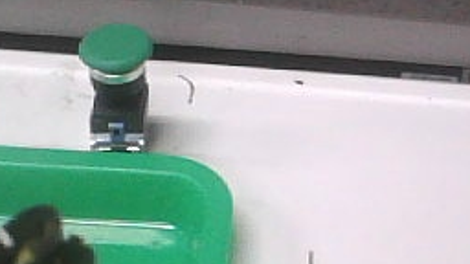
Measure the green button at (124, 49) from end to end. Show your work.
True span ≈ 3.7 cm
Edge pixels: (79, 49), (151, 49)
Apparent span = 151 − 79 = 72 px
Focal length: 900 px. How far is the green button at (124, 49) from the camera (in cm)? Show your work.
Depth = focal length × true span / apparent span = 900 × 3.7 / 72 = 46.2 cm
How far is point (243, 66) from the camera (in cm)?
60.0
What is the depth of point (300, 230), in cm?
49.3
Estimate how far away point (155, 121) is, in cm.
54.9
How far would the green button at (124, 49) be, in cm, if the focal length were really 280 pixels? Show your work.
Depth = focal length × true span / apparent span = 280 × 3.7 / 72 = 14.4 cm
